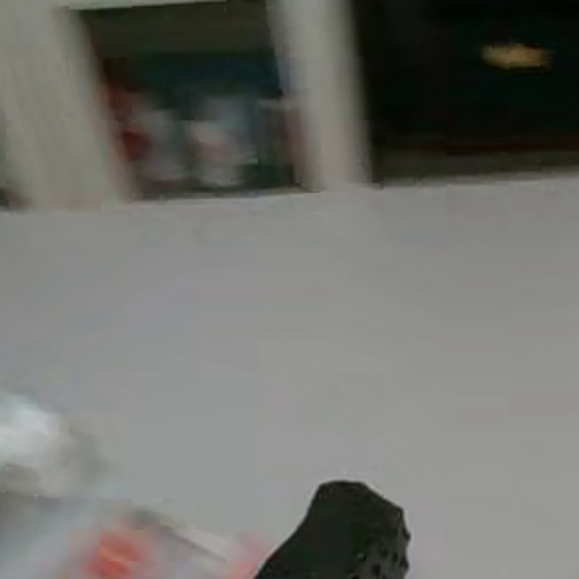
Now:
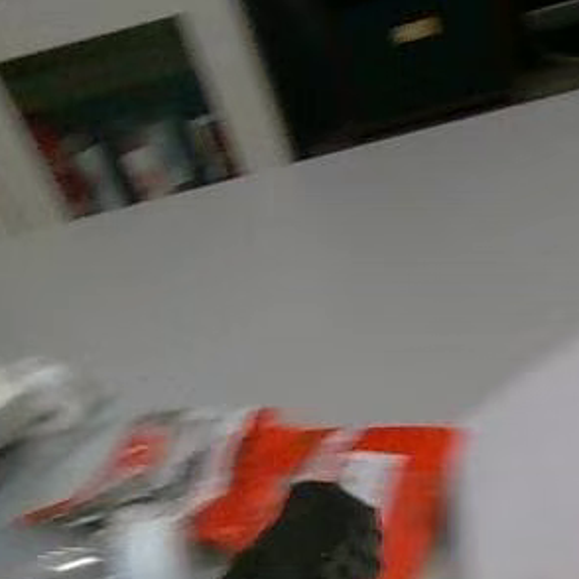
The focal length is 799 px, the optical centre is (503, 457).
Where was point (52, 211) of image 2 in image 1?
[107, 172]
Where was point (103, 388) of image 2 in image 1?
[97, 446]
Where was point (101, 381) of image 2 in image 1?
[97, 434]
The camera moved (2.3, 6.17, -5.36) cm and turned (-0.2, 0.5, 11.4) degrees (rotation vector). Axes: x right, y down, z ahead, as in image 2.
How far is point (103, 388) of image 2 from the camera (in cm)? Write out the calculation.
Same point in image 1: (97, 446)
Lens distortion: small
With the camera's turn undone = (97, 446) rotated by (0.2, -0.5, -11.4) degrees = (94, 525)
Disparity in y = 525 - 388 = 137 px
Pixels from centre = 525 - 457 = 68 px
Depth = (focal length * move down - pixels from centre * move ahead) / disparity = (799 * 6.17 - 68 * (-5.36)) / 137 = (4929.83 - (-364.48)) / 137 = 5294.31 / 137 = 38.6 cm
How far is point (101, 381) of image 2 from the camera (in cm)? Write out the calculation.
Same point in image 1: (97, 434)
Lens distortion: small
With the camera's turn undone = (97, 434) rotated by (0.2, -0.5, -11.4) degrees = (91, 513)
Disparity in y = 513 - 381 = 132 px
Pixels from centre = 513 - 457 = 56 px
Depth = (focal length * move down - pixels from centre * move ahead) / disparity = (799 * 6.17 - 56 * (-5.36)) / 132 = (4929.83 - (-300.16)) / 132 = 5229.99 / 132 = 39.6 cm
